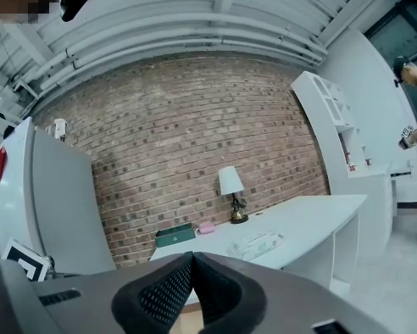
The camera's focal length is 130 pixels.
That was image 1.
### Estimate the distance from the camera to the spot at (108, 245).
27.5 inches

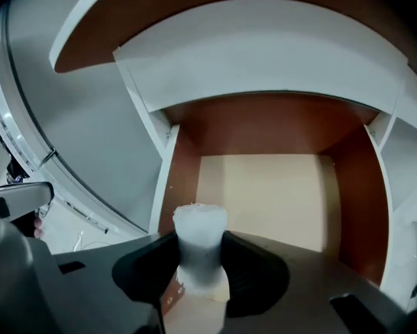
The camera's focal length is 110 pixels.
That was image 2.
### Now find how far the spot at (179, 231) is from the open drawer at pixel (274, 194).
6.4 inches

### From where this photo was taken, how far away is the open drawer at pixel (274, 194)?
7.0 inches

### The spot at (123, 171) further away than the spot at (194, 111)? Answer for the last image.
yes

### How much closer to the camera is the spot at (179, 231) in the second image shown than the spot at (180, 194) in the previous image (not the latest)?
32.7 inches

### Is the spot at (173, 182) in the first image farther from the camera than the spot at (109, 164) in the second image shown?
yes

